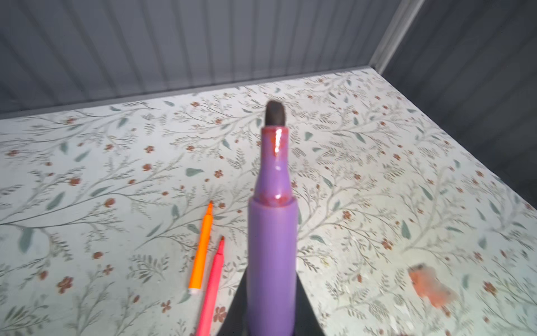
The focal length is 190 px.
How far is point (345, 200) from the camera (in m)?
0.354
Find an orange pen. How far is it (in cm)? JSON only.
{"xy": [194, 286], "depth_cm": 24.2}
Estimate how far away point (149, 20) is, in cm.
37.2
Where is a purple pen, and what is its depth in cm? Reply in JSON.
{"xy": [273, 205], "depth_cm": 5.1}
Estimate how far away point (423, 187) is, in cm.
39.4
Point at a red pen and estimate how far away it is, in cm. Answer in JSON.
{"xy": [205, 319], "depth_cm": 22.7}
